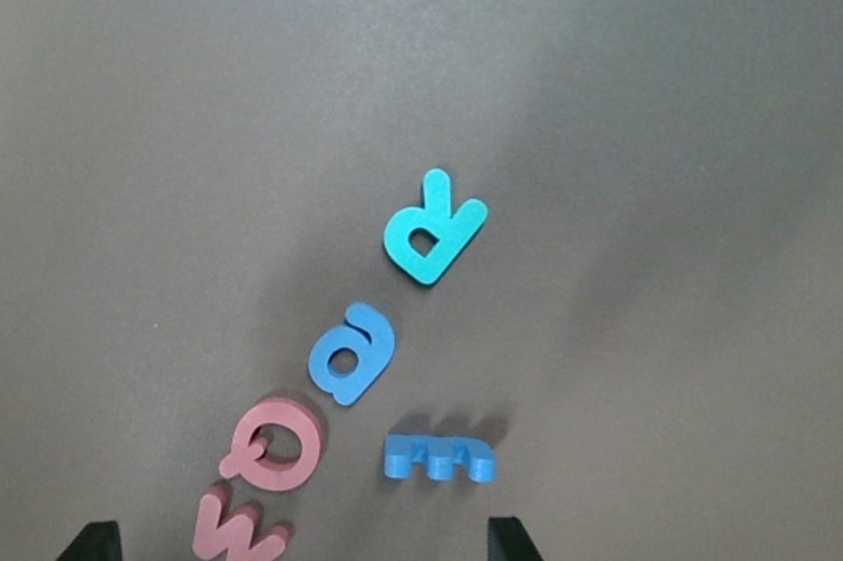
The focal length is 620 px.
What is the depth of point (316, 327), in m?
0.221
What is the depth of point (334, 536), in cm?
22.8
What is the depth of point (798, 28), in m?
0.202
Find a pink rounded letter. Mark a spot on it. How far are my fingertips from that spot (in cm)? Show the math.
Where the fingertips would meet: pixel (305, 528), depth: about 16.4 cm
Pink rounded letter: pixel (244, 460), depth: about 22.0 cm
Forward = object depth - fingertip depth = 22.0 - 16.4 = 5.6 cm
Right of the fingertips: about -2.5 cm
Down from the fingertips: about -0.3 cm
Distance = sqrt(forward^2 + right^2 + down^2) = sqrt(5.6^2 + (-2.5)^2 + (-0.3)^2) = 6.1 cm
